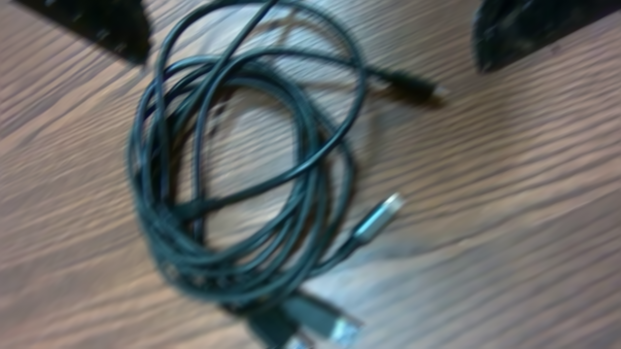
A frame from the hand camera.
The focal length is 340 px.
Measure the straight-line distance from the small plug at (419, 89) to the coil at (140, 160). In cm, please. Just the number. 15.7
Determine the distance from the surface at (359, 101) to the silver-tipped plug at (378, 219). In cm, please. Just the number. 6.0
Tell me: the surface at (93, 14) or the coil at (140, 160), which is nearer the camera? surface at (93, 14)
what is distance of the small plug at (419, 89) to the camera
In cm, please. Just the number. 17.6
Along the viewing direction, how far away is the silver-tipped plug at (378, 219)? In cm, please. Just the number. 17.0
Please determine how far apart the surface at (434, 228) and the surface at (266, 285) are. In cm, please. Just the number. 9.1
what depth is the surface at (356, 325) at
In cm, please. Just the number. 17.5
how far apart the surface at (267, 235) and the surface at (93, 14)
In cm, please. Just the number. 12.4
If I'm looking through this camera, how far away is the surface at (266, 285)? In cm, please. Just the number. 16.9
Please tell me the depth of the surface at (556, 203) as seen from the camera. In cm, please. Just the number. 16.8
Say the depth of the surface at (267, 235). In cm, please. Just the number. 17.3
